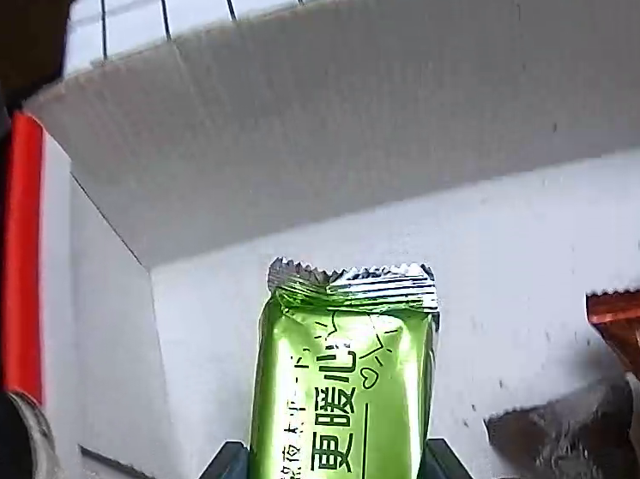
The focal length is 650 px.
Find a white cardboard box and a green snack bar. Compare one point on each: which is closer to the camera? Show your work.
White cardboard box: pixel (427, 76), depth ≈ 20.5 cm
Green snack bar: pixel (346, 419), depth ≈ 14.8 cm
Depths: 14.8 < 20.5
Answer: green snack bar
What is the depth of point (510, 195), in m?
0.260
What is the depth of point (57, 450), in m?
0.142
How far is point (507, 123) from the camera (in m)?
0.233
